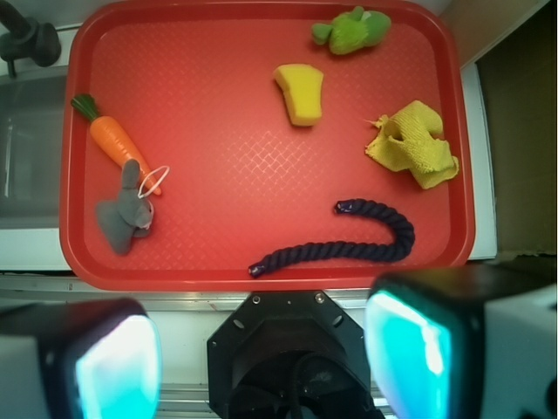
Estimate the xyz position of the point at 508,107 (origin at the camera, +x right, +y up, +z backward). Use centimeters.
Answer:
(25.0, 10.9, -27.2)

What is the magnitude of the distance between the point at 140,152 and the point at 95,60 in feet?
0.372

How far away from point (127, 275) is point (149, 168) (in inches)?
4.07

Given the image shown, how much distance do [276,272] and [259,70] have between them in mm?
203

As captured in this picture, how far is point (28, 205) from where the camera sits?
28.6 centimetres

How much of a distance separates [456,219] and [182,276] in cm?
27.5

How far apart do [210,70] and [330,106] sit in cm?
12.7

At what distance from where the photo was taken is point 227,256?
0.277 m

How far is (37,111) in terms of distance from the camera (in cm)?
29.1

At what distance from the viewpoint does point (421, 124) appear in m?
0.238

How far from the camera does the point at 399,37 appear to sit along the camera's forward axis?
0.967ft

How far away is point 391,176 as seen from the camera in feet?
0.933

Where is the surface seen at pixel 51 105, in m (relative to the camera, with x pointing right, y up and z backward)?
(-0.229, 0.116, -0.289)

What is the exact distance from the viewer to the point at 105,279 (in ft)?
0.865

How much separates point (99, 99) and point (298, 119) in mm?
203

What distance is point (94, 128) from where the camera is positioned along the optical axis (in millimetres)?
259

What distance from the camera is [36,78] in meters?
0.290

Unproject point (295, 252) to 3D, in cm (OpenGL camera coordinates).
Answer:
(2.8, -3.7, -27.1)
